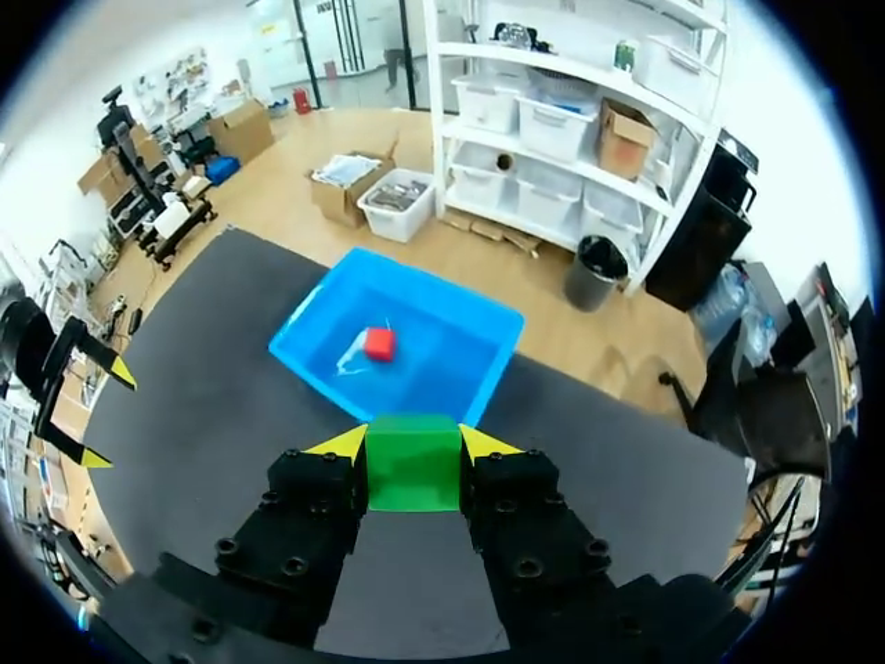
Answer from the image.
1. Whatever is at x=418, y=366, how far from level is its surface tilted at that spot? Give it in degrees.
1 degree
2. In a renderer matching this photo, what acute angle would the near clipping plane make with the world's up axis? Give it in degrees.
61 degrees
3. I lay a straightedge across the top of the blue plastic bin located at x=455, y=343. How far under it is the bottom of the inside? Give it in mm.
69 millimetres
